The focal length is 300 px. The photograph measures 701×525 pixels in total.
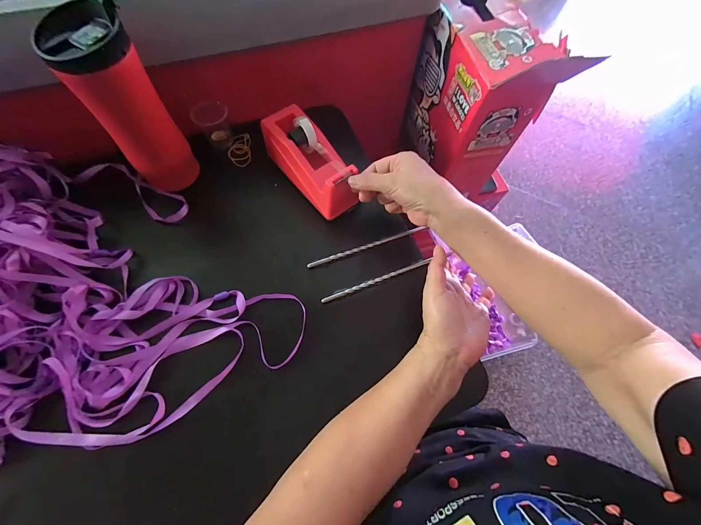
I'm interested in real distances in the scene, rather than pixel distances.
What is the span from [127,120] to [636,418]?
22.57 inches

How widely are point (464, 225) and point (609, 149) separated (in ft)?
6.64

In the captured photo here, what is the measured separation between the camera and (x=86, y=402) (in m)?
0.30

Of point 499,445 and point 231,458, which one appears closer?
point 499,445

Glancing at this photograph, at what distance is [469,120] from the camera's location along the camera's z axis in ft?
1.43

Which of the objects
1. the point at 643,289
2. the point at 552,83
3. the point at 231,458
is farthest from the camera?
the point at 643,289

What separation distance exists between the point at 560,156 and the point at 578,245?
0.53 meters

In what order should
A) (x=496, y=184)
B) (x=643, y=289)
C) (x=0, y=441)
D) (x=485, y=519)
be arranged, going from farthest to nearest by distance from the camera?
(x=643, y=289) → (x=496, y=184) → (x=0, y=441) → (x=485, y=519)

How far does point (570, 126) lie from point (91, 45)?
217.4 cm

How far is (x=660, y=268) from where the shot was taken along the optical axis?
1.33m

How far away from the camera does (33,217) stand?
1.103ft

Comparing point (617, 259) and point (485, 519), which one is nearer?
point (485, 519)

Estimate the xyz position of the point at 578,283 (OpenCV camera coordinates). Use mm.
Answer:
(218, 20, 289)

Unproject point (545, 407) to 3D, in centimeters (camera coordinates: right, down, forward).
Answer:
(67.4, 50.2, 104.5)

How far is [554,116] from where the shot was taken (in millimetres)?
1703

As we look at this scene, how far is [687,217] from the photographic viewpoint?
1.47 meters

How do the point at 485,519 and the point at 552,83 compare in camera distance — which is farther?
the point at 552,83

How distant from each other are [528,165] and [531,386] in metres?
1.10

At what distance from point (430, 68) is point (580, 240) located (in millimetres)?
1273

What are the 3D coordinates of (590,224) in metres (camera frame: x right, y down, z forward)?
(1.115, -0.178, 1.405)

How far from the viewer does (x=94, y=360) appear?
1.059 ft

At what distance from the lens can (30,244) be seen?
12.60 inches

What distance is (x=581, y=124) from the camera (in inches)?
69.30
